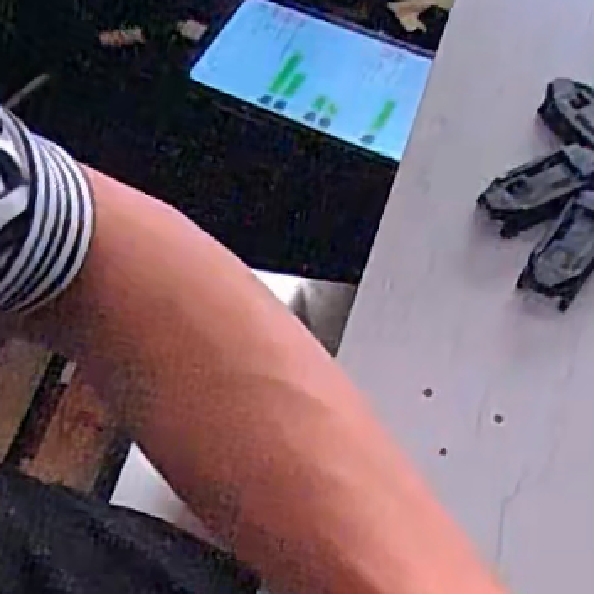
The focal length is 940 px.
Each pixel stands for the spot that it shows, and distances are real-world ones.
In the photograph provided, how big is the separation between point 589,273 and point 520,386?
0.054 metres

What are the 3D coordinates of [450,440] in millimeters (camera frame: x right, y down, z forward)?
(54, 51, 328)

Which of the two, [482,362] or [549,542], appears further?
[482,362]

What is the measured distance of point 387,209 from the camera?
1.297 ft

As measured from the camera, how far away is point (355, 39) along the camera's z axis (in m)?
0.559

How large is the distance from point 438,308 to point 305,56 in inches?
9.97

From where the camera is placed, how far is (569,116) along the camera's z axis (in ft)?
1.275

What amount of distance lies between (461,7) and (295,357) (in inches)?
10.56

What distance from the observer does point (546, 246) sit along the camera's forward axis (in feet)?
1.173

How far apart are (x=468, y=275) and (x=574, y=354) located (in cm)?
5.2

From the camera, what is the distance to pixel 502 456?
0.323 m

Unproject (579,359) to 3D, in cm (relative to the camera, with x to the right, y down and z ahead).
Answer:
(10.4, 2.3, 33.8)

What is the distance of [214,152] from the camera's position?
58.4 cm

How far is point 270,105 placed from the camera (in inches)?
21.40

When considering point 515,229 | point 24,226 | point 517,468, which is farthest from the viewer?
point 515,229

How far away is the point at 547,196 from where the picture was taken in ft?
1.206

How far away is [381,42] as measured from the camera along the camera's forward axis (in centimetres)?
55.5

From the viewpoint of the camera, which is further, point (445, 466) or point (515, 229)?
point (515, 229)

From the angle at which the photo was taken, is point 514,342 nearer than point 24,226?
No

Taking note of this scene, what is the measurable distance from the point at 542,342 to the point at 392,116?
0.728ft

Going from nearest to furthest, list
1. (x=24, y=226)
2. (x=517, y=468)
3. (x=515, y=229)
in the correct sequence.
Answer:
(x=24, y=226)
(x=517, y=468)
(x=515, y=229)

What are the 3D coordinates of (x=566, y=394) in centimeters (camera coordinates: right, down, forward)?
(9.7, 3.5, 33.2)

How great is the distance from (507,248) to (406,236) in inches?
1.68
